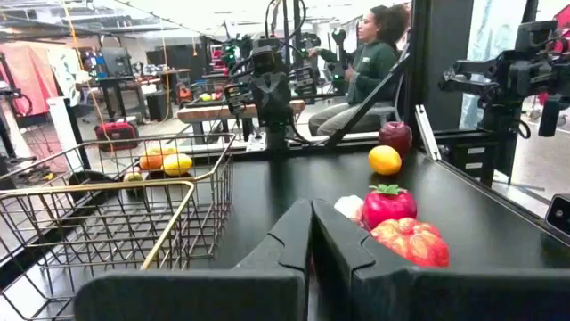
What's the spatial distance between point (148, 23) and point (521, 193)? Use metres. Just the number.
5.37
What's the spatial distance between point (503, 45) and point (504, 244)? Use metres. Just the number.
2.69
What's the spatial distance between point (303, 190) and point (152, 111)? Use metres. Just the number.
4.96
What distance is point (114, 69) from the camera at? Use metres. Just the number.
4.56
If you measured from the camera, how much farther would point (503, 45) be than point (521, 193)? Use metres. Just the number.
0.33
What's the depth to point (152, 111)? Use metres. Just the number.
4.86
How far away does point (148, 23) sit from the point where this was shot? Use metres. Just the number.
4.69
How far does the camera sit from point (504, 244)? Use metres. Just the number.
0.36
